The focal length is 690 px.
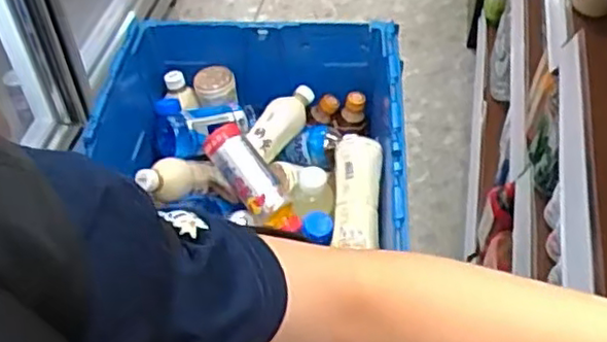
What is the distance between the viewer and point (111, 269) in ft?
0.866

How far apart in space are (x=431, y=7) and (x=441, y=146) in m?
0.697

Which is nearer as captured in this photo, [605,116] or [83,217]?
[83,217]

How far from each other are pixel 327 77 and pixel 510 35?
75.9cm

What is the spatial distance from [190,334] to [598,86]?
96.4 centimetres

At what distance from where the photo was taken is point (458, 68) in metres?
2.125

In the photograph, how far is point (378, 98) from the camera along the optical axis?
3.668 feet

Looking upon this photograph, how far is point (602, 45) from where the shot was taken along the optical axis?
3.573 ft

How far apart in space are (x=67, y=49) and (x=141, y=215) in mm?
1491

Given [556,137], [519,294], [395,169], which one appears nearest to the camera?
[519,294]

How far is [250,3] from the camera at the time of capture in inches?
92.92

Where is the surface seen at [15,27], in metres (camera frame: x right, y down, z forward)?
(-0.641, -0.320, 1.578)

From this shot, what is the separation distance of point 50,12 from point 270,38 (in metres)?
0.712

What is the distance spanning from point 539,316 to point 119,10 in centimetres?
201.8

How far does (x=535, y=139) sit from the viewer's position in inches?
48.83

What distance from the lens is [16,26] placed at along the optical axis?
1.579m

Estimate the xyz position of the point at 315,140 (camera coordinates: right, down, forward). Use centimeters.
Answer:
(1.9, -4.8, 109.8)

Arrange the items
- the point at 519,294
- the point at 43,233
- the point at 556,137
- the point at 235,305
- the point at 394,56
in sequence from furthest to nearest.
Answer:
1. the point at 556,137
2. the point at 394,56
3. the point at 519,294
4. the point at 235,305
5. the point at 43,233

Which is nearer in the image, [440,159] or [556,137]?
[556,137]

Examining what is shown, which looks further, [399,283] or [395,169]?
[395,169]

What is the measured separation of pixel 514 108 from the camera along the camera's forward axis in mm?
1679

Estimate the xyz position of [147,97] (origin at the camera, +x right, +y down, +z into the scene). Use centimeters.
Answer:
(-25.0, -11.8, 112.4)

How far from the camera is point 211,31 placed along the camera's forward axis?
1110mm
